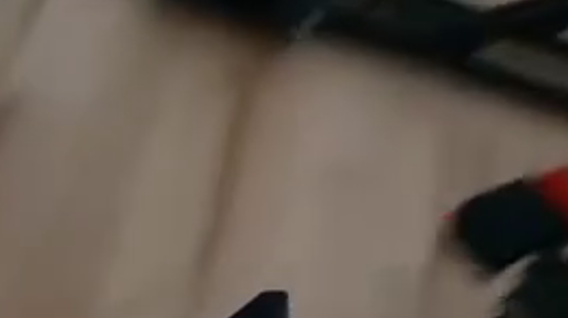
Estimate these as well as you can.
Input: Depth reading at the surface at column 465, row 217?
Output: around 32.4 centimetres
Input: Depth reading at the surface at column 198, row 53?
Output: around 48.7 centimetres
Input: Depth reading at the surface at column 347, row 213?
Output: around 45.1 centimetres
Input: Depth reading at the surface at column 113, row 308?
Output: around 38.6 centimetres
